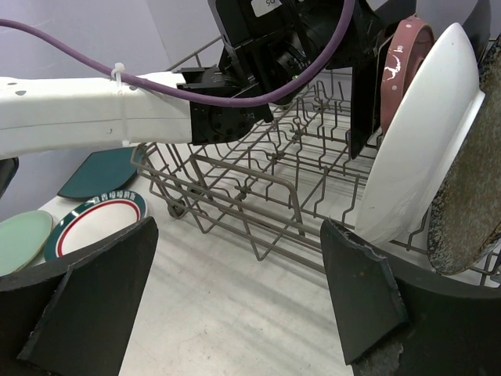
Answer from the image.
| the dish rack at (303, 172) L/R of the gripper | right |
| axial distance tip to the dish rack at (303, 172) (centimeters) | 30.9 |
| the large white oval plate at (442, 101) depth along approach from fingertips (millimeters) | 73 |
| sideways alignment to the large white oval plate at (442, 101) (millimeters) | right: 118 |
